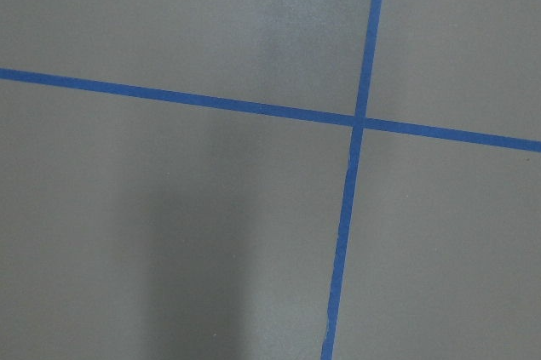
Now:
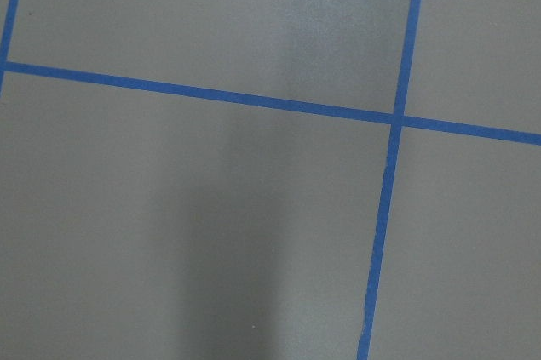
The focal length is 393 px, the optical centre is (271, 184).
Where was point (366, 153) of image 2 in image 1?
[328, 156]
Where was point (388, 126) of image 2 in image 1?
[350, 128]
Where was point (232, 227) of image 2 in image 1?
[192, 233]
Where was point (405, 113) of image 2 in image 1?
[367, 115]
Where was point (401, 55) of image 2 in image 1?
[362, 57]
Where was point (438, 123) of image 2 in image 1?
[399, 126]
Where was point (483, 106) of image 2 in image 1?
[443, 108]
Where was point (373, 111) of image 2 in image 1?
[335, 114]
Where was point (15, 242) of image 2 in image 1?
out of view
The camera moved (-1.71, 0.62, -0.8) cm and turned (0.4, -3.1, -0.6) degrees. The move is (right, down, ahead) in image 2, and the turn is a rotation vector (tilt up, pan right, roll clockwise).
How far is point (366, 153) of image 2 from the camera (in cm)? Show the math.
In image 1: (328, 156)
Lens distortion: small
Corrected for the turn = (328, 156) rotated by (-0.4, 3.1, 0.6) degrees = (350, 159)
Parallax in x = 350 - 366 = -16 px
Pixels from centre = 350 - 271 = 79 px
Depth = (focal length * move right - pixels from centre * move ahead) / parallax = (393 * (-1.71) - 79 * (-0.8)) / (-16) = (-672.03 - (-63.2)) / (-16) = -608.83 / (-16) = 38.1 cm
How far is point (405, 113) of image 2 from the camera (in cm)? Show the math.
In image 1: (367, 115)
Lens distortion: small
Corrected for the turn = (367, 115) rotated by (-0.4, 3.1, 0.6) degrees = (390, 118)
Parallax in x = 390 - 405 = -15 px
Pixels from centre = 390 - 271 = 119 px
Depth = (focal length * move right - pixels from centre * move ahead) / parallax = (393 * (-1.71) - 119 * (-0.8)) / (-15) = (-672.03 - (-95.2)) / (-15) = -576.83 / (-15) = 38.5 cm
